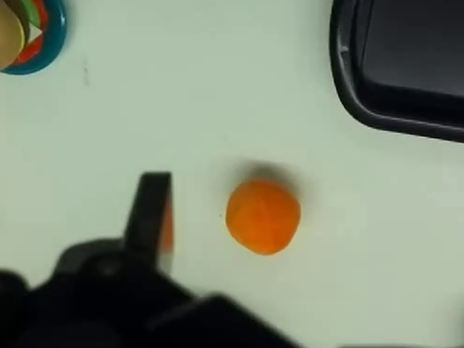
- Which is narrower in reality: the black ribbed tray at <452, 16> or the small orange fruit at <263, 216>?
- the small orange fruit
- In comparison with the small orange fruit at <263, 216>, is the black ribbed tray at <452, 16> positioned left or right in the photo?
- right
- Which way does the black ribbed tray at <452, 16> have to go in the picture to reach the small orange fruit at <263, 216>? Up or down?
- down
